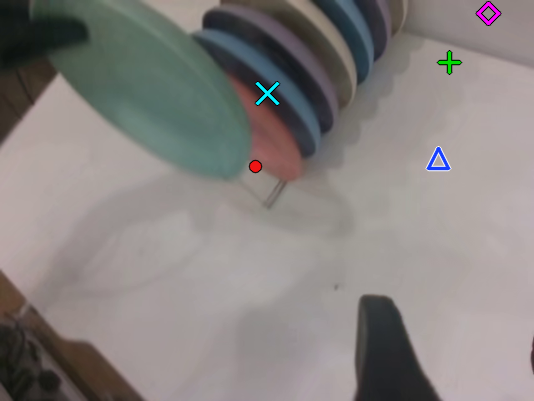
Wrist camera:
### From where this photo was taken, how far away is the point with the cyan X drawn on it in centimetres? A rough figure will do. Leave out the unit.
49

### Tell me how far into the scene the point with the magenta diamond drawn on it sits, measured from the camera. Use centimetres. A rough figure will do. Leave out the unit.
57

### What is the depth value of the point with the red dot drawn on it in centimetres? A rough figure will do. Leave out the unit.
69

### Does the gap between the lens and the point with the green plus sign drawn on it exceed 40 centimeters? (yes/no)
yes

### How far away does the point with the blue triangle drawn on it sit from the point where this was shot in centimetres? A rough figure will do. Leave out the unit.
59

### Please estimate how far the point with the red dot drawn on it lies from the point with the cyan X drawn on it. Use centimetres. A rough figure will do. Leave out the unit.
21

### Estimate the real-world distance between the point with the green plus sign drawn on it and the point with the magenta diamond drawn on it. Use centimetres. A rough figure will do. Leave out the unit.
8

